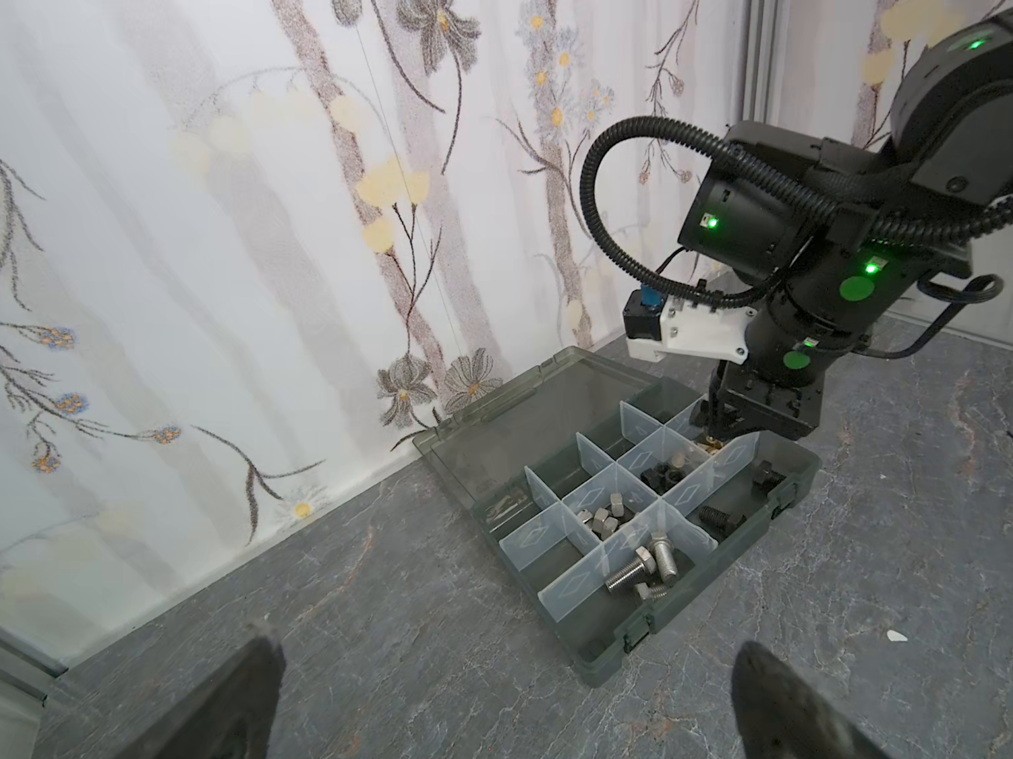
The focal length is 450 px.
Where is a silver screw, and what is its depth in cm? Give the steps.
Location: (645, 565)
Endpoints: (605, 579), (652, 556)
Size in the image = sqrt((652 - 605)**2 + (579 - 556)**2) = 52 px
Real size ~ 4.8 cm
Distance from the camera = focal length * real size / size in the image = 450 * 4.8 / 52 = 41.5 cm
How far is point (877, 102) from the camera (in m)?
0.607
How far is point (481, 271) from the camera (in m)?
0.618
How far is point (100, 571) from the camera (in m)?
0.506
